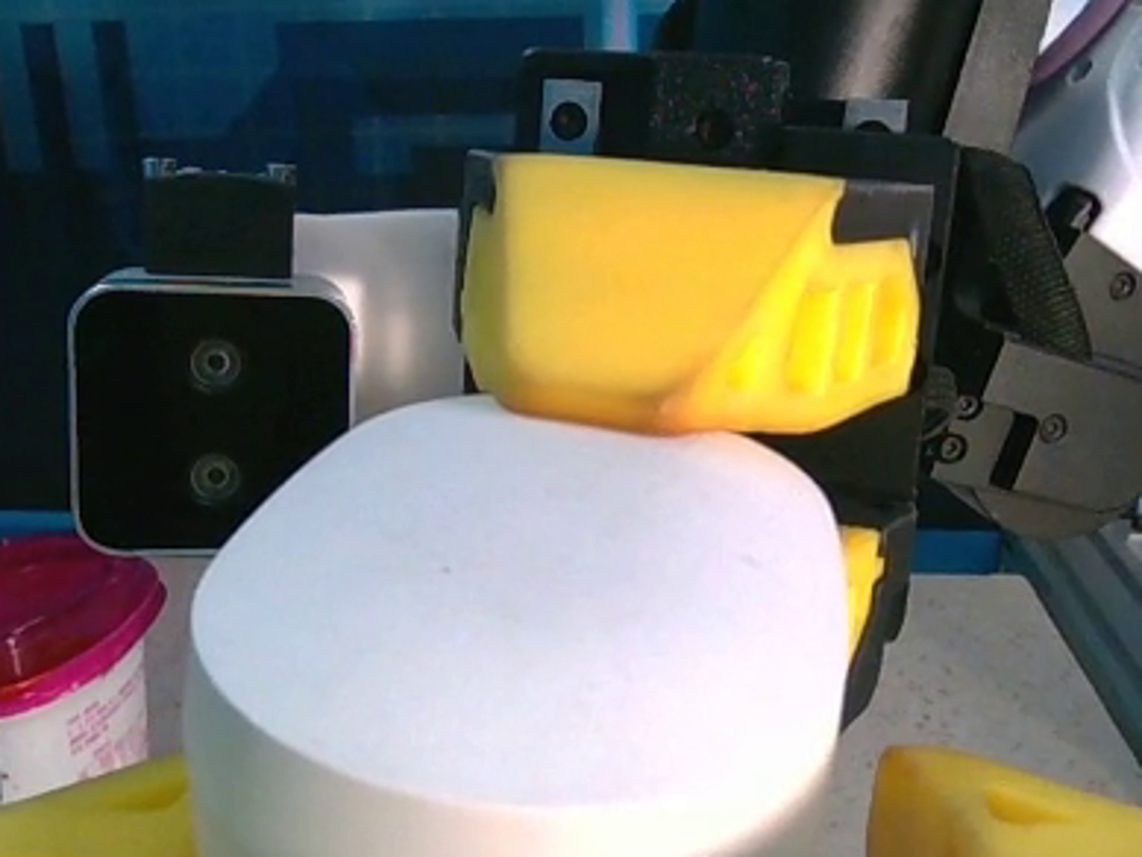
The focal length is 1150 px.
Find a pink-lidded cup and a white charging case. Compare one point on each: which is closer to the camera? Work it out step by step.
Pink-lidded cup: at (10, 641), depth ≈ 36.1 cm
White charging case: at (512, 714), depth ≈ 6.1 cm
Compare the depths: 6.1 < 36.1
Answer: white charging case
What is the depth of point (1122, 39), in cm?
26.2
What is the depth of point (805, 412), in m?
0.114
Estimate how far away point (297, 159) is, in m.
0.662
